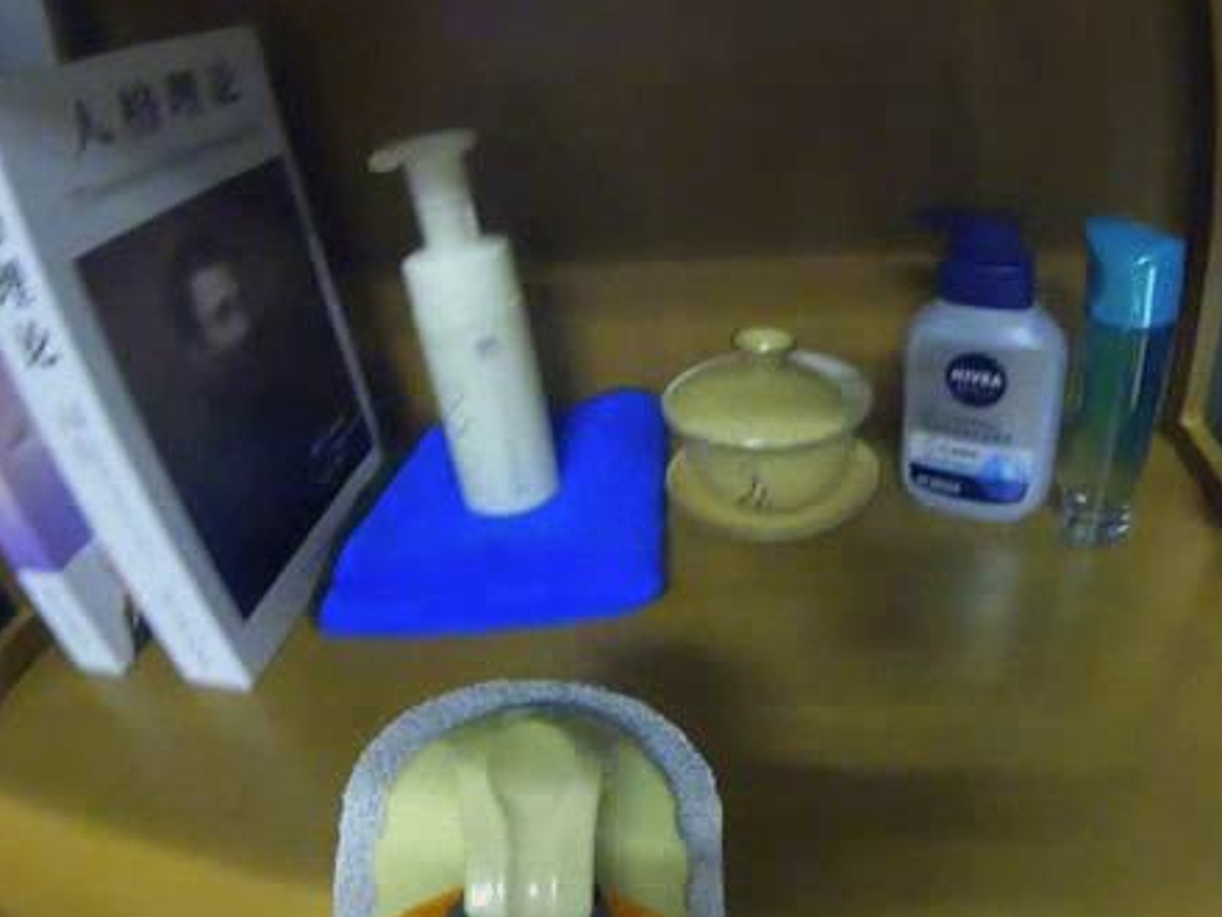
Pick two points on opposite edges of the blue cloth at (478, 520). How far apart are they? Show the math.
Actual span ≈ 12.7 cm
Edge pixels: (351, 536), (662, 497)
Span in the image = sqrt((662 - 351)^2 + (536 - 497)^2) = 313 px
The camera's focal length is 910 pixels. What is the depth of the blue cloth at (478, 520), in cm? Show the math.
Distance from the camera = focal length * actual span / span in the image = 910 * 12.7 / 313 = 36.9 cm
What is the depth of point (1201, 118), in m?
0.261
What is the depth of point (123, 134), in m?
0.251
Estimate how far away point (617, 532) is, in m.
0.344
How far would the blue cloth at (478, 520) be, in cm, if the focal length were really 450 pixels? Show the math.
Distance from the camera = focal length * actual span / span in the image = 450 * 12.7 / 313 = 18.3 cm
